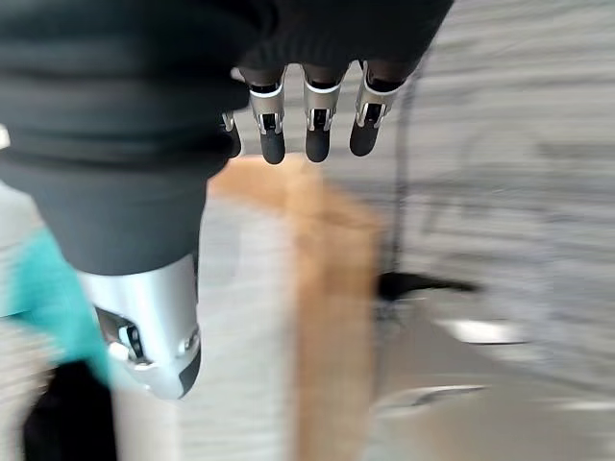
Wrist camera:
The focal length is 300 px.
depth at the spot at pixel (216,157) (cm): 6.5
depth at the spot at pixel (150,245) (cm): 6.3
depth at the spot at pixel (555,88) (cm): 49.5
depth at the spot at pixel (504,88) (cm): 52.2
